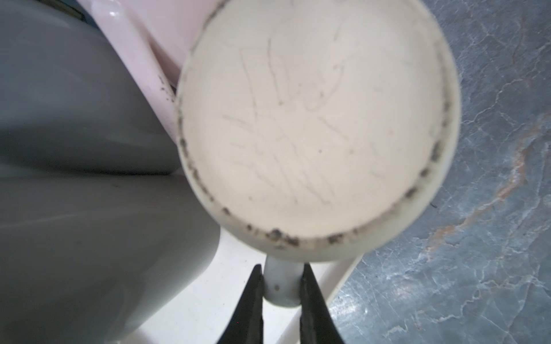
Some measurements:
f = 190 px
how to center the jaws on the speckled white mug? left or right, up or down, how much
Adjust 0.4 in to the right and 3.1 in up.
